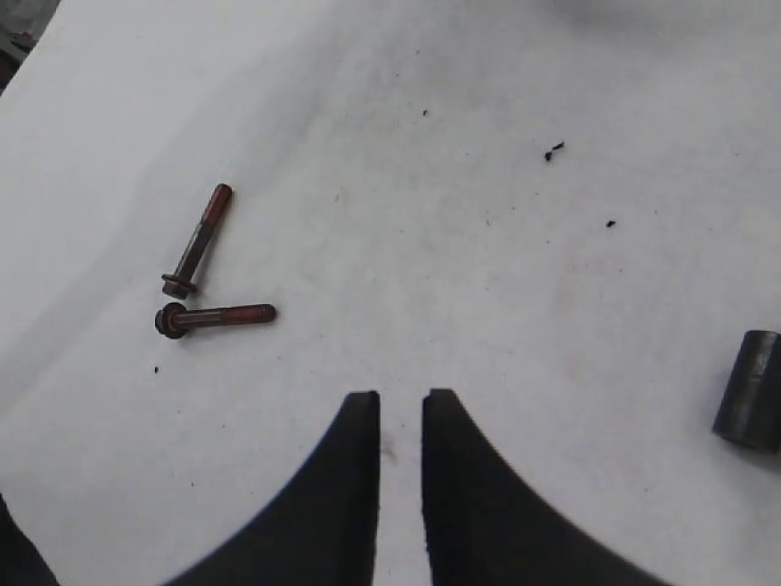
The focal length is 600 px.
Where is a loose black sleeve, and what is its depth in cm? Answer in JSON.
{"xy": [748, 392], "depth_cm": 18.1}
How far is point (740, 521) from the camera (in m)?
0.179
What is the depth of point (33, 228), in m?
0.473
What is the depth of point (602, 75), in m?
0.262
